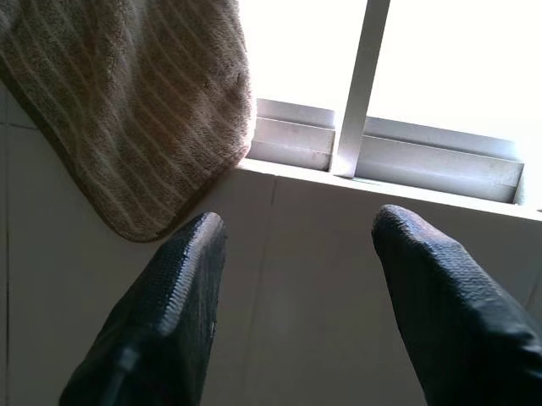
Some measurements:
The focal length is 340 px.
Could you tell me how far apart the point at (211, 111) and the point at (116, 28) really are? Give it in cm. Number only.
7.7
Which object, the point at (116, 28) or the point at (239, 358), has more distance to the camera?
point at (239, 358)
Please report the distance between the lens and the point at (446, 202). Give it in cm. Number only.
23.3
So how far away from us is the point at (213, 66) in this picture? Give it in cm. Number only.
23.5
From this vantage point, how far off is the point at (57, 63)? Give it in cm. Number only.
21.2
